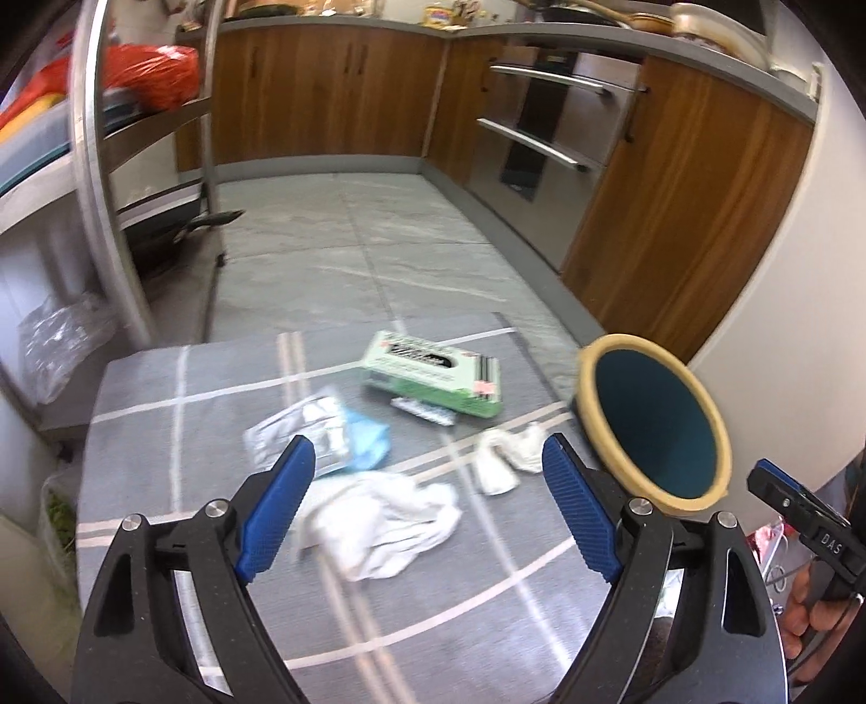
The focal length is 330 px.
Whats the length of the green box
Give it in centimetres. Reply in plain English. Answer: Along its longest axis, the green box measures 13.1 centimetres.
